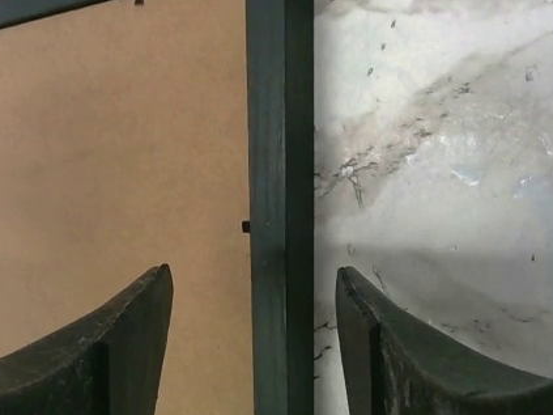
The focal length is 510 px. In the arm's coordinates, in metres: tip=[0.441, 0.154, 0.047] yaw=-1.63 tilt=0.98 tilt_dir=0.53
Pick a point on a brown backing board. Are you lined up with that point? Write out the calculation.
Brown backing board: pixel (81, 135)
Spot straight below the gripper: (288, 269)
Offset right in the picture ≈ -0.113 m
Offset up in the picture ≈ 0.045 m
Picture right, in the arm's axes = (cos(yaw), sin(yaw)) = (cos(-1.63), sin(-1.63)) = (-0.059, -0.998)
Picture up, in the arm's axes = (-sin(yaw), cos(yaw)) = (0.998, -0.059)
Move = offset right × picture right + offset up × picture up = -0.113 × (-0.059, -0.998) + 0.045 × (0.998, -0.059) = (0.052, 0.110) m
New position = tip + move = (0.441, 0.154) + (0.052, 0.110) = (0.493, 0.264) m
Distance to move = √(0.052² + 0.110²) = 0.122 m
Lined up (within 0.02 m)? 0.122 ≥ 0.02, so no
